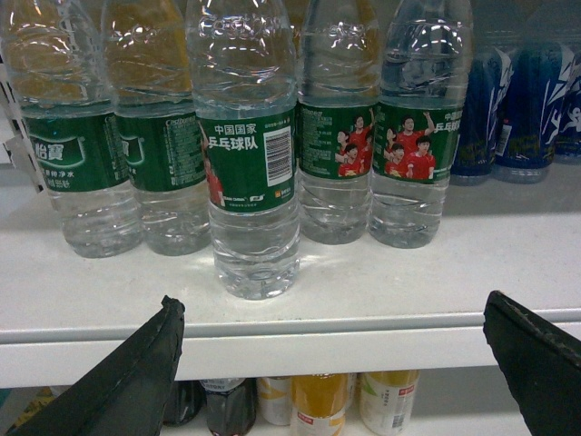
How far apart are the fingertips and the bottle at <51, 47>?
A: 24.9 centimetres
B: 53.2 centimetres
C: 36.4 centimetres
A
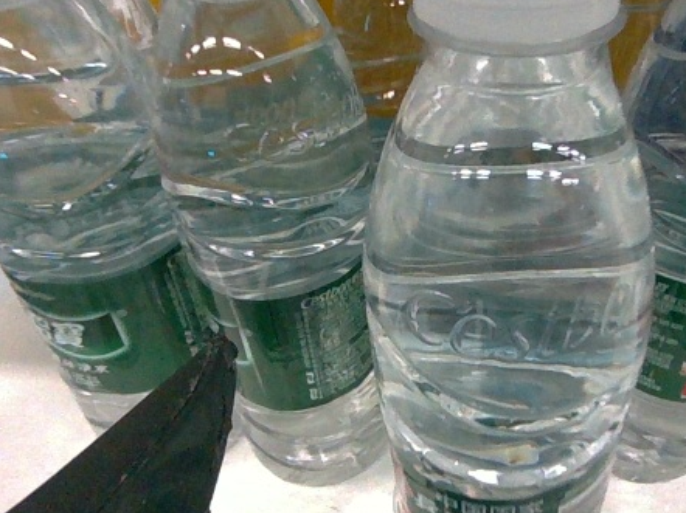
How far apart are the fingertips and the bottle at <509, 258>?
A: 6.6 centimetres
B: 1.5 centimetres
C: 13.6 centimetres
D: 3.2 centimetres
B
